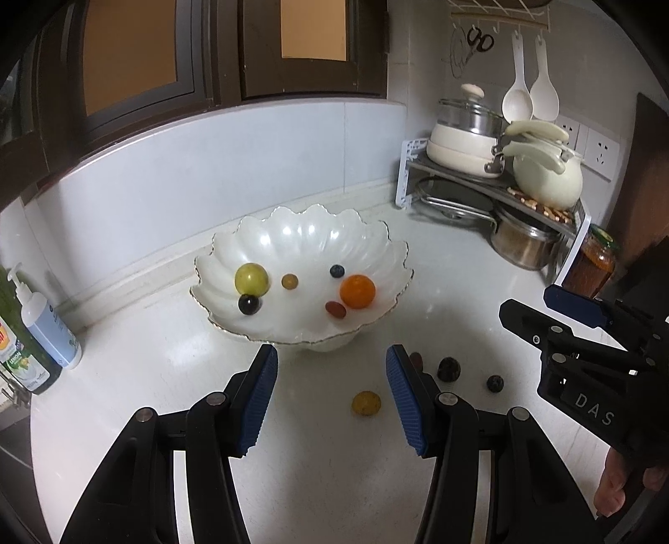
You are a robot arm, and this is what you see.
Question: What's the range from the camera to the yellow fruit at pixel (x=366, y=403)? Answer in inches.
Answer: 8.8 in

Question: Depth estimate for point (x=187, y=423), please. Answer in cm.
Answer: 6.1 cm

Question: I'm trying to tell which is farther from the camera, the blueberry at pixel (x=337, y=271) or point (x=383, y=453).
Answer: the blueberry at pixel (x=337, y=271)

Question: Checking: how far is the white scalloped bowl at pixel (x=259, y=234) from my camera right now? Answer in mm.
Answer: 402 mm

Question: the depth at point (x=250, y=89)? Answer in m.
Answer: 0.339 m

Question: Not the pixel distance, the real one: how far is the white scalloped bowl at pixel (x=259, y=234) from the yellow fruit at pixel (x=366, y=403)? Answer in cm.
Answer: 30.3 cm

